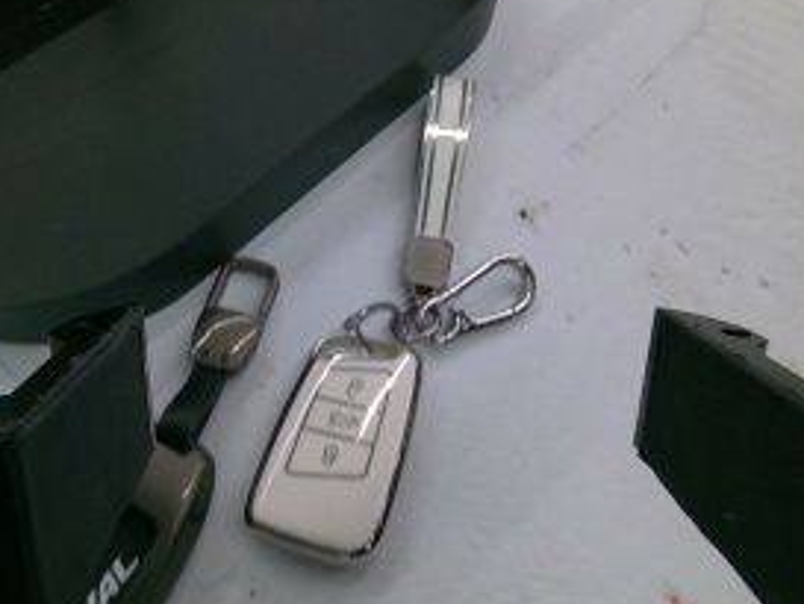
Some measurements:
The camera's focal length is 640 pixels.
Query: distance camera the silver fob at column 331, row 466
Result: Roughly 7.2 in.
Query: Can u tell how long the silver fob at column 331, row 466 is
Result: Roughly 2.6 in.
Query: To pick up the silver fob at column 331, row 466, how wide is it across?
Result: Roughly 1.5 in.
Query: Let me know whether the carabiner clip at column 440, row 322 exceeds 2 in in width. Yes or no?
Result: No.
